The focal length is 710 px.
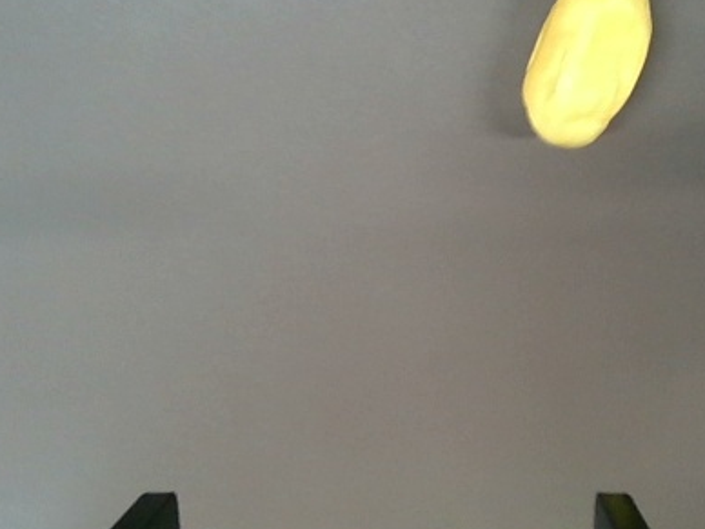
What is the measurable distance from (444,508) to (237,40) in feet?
1.217

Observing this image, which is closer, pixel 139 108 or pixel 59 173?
pixel 139 108

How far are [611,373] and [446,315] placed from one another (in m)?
0.119

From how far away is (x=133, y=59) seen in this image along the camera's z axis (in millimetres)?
431

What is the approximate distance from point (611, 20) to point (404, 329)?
240 millimetres

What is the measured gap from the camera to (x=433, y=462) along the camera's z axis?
1.723 ft

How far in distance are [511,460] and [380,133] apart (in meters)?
0.260

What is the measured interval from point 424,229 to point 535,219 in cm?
6.9

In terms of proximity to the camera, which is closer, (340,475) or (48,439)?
(340,475)

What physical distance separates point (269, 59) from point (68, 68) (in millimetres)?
126

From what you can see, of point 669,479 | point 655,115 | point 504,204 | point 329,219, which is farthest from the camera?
point 669,479

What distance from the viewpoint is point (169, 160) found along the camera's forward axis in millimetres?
456

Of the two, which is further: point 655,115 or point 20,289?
point 20,289

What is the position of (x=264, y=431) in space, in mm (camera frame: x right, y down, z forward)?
(-66, 127, 545)

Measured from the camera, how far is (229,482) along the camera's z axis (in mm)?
577

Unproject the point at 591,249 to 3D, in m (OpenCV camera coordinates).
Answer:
(0.148, -0.009, 0.423)

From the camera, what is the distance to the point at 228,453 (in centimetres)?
56.3

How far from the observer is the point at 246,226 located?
1.529ft

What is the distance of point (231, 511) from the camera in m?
0.593

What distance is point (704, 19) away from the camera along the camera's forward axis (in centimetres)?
35.2

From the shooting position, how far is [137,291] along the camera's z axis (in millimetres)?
508

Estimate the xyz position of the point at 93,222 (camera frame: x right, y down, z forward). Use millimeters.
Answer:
(-171, -28, 490)

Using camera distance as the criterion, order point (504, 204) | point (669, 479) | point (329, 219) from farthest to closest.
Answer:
1. point (669, 479)
2. point (329, 219)
3. point (504, 204)
